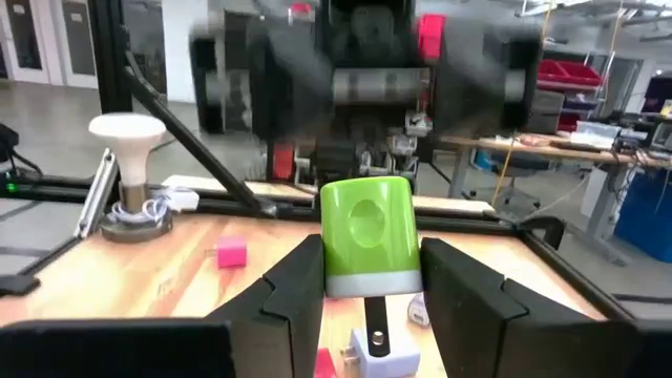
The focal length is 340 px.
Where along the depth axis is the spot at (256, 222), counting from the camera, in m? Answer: 0.598 m
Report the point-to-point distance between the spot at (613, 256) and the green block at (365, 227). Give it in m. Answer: 3.144 m
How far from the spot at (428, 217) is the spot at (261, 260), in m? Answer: 0.333 m
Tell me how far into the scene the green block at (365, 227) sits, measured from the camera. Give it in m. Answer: 0.099 m
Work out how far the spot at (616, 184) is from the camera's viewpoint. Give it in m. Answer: 2.500 m
